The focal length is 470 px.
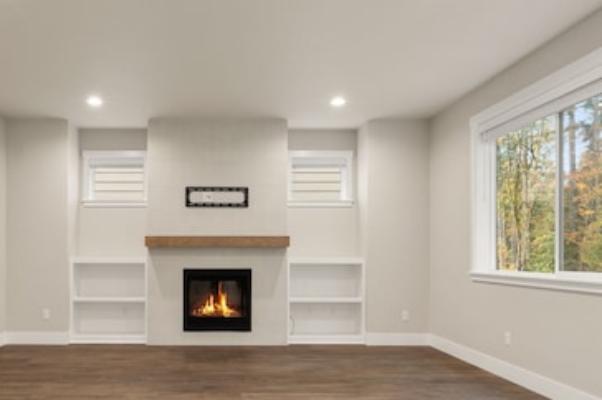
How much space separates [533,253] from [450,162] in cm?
151

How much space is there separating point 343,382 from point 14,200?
13.8 ft

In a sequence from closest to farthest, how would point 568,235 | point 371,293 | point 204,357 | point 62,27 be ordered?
point 62,27, point 568,235, point 204,357, point 371,293

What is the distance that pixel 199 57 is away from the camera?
3.83 m

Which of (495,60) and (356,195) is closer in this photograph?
(495,60)

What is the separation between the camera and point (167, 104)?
4.97 metres

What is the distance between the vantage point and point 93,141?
18.6ft

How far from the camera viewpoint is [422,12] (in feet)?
11.2

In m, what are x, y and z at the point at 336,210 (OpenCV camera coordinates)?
(0.40, 0.16, 6.12)

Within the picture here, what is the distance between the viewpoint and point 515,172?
4662 millimetres

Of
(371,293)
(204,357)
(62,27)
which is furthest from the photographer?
(371,293)

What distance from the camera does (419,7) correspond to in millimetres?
3349

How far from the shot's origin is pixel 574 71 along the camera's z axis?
3777 millimetres

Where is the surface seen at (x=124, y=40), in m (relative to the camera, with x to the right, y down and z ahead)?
(-1.32, -1.18, 3.45)

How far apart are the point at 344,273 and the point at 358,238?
0.47 m

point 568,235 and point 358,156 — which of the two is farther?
point 358,156

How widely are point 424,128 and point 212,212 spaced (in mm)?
2728

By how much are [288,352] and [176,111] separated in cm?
298

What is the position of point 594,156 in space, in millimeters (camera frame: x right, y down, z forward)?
(1994, -268, 3748)

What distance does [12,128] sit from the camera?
17.0 ft

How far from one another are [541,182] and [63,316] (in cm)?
502

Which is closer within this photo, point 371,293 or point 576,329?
point 576,329

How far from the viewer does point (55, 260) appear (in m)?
5.07
